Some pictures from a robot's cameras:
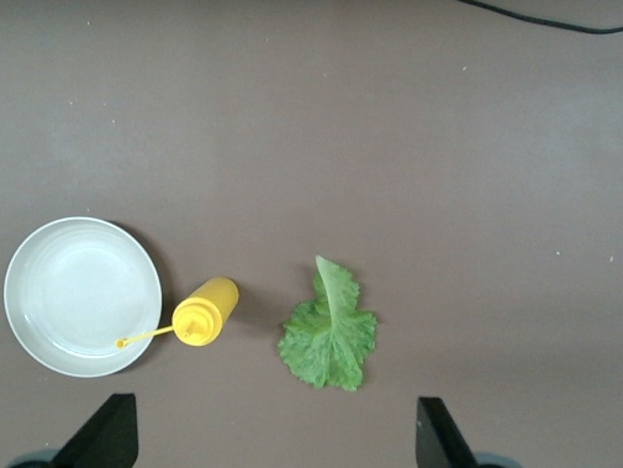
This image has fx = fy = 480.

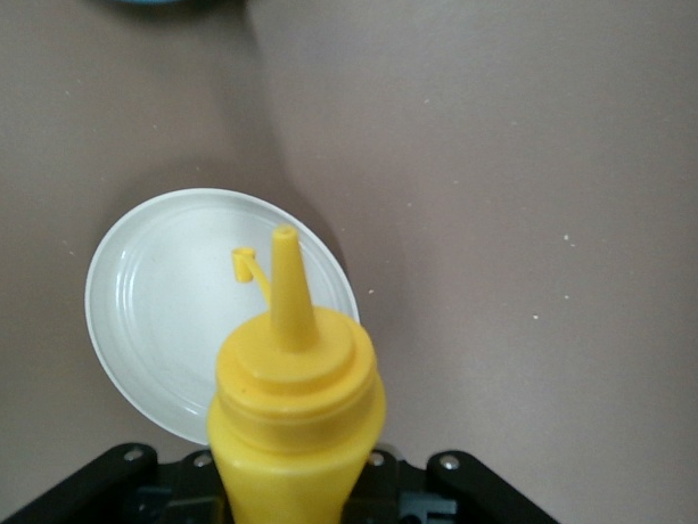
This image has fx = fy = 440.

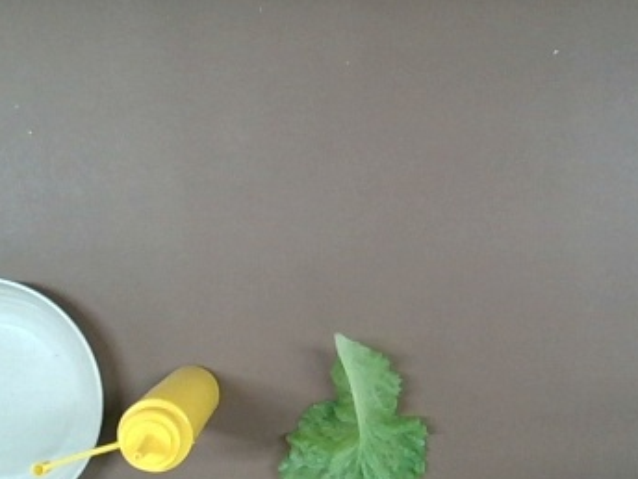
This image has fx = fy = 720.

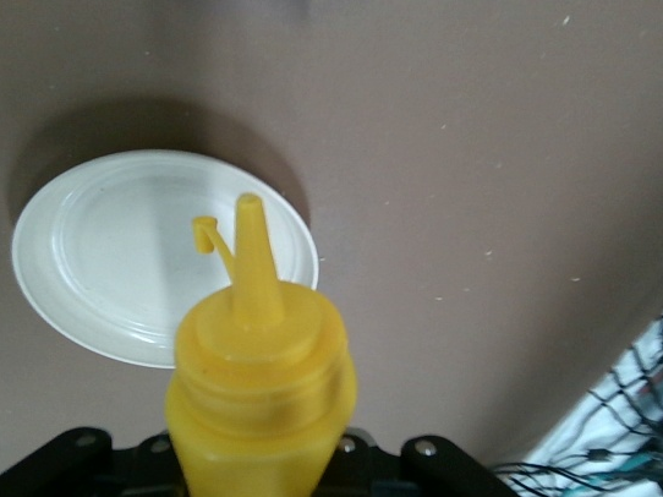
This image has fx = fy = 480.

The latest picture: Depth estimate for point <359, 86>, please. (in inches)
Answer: 11.0
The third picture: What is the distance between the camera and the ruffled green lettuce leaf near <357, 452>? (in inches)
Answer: 22.1
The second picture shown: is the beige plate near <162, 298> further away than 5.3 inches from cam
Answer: Yes
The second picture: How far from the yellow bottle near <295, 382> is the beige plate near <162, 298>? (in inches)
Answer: 10.1
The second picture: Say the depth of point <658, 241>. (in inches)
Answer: 11.2
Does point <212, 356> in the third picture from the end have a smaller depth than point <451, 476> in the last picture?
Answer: No
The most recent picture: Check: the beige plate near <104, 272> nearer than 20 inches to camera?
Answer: Yes
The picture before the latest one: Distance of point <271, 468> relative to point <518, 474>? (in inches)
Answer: 8.0
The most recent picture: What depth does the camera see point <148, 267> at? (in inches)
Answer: 13.2
